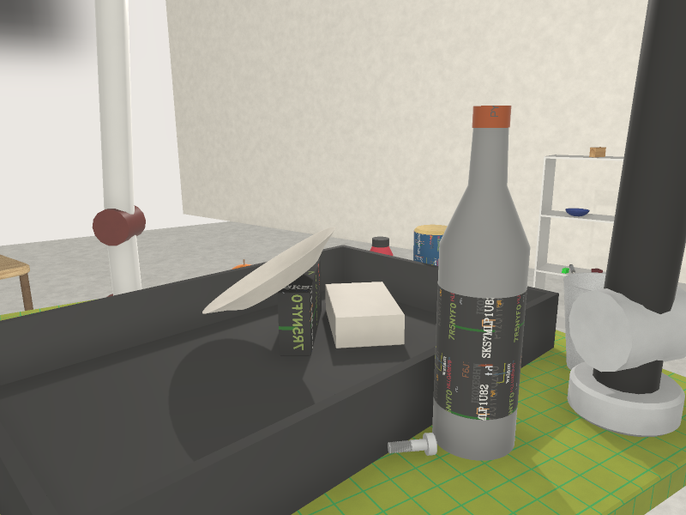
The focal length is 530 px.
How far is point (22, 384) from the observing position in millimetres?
605

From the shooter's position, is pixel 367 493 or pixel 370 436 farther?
pixel 370 436

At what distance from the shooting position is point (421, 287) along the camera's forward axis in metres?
0.83

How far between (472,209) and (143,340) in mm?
491

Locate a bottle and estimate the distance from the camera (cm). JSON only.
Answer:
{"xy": [481, 304], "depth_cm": 43.4}

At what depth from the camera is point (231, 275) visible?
79.5 centimetres

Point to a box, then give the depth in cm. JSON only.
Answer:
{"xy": [300, 313], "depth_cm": 65.9}

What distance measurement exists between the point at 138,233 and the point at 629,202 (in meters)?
0.65

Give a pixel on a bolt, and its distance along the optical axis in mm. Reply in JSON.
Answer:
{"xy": [415, 445], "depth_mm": 470}

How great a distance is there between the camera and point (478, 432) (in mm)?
462

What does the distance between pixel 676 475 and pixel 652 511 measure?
1094mm

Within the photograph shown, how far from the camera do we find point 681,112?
0.44 meters

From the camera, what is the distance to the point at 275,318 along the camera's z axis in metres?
0.81

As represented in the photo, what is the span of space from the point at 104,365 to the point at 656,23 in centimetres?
67.5

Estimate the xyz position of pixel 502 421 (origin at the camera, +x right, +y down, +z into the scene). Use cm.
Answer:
(13.8, 14.3, 46.2)

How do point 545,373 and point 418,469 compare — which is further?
point 545,373

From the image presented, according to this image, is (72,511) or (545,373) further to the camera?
(545,373)

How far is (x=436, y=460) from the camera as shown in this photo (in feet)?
1.54

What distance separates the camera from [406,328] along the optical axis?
2.501ft

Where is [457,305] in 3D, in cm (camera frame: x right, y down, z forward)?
(9.6, 4.0, 44.4)
